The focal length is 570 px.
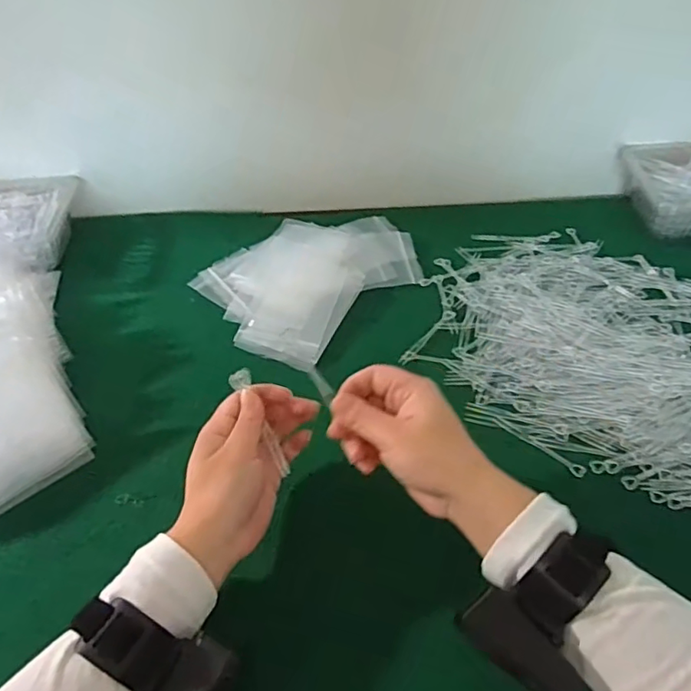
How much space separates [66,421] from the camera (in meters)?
0.48

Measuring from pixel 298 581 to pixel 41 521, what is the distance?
0.21 metres

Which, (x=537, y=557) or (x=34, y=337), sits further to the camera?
(x=34, y=337)

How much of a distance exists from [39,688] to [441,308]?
442 millimetres

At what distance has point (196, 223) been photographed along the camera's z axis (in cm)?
70.1

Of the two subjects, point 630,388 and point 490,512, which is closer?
point 490,512

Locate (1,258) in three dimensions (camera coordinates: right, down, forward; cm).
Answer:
(-32.5, -8.0, 57.8)

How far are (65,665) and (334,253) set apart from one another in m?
0.45

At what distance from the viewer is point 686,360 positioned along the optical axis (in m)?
0.50

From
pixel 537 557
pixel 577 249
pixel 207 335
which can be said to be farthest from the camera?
pixel 577 249

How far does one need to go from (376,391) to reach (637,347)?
0.921 feet

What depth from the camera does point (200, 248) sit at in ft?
2.16

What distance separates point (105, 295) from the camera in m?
0.61

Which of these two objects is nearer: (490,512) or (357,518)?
(490,512)

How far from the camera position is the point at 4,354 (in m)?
0.48

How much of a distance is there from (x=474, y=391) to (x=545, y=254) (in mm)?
207

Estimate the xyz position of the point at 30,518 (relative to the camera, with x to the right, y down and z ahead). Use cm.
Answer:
(-24.1, 13.4, 44.1)

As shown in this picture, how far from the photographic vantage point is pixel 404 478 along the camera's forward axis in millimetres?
350

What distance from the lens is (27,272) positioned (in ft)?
1.95

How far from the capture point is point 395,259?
628mm

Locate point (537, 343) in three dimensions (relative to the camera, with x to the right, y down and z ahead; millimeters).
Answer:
(181, 0, 527)

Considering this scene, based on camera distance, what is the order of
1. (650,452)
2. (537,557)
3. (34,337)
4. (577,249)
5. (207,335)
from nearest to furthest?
1. (537,557)
2. (650,452)
3. (34,337)
4. (207,335)
5. (577,249)

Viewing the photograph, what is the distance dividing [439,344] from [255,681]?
33.7 cm
